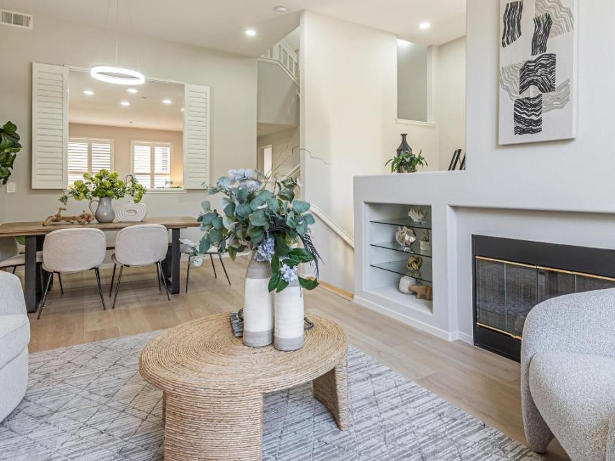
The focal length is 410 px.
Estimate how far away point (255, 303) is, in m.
1.61
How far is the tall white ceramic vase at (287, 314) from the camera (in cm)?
159.0
